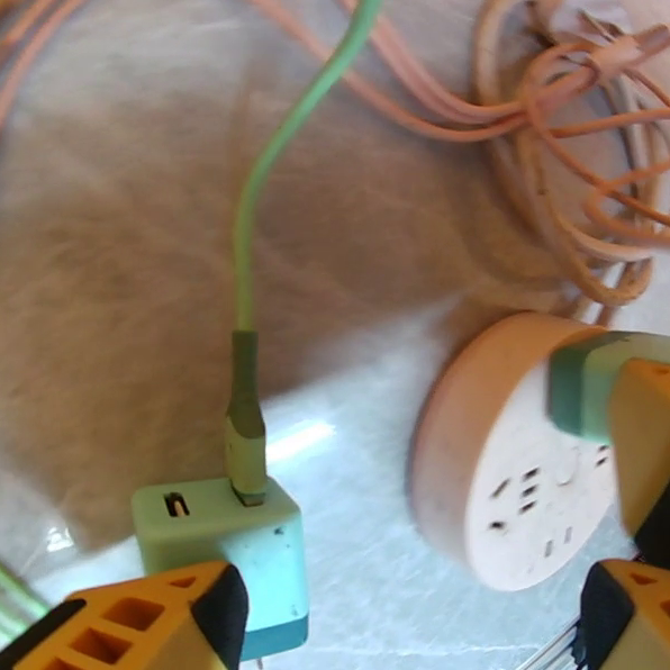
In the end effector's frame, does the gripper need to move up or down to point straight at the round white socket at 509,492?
Down
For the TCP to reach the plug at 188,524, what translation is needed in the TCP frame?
Left by 0.048 m / up by 0.011 m / forward by 0.003 m
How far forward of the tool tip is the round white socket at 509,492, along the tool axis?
0.045 m
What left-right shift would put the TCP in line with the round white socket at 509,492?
Right by 0.030 m
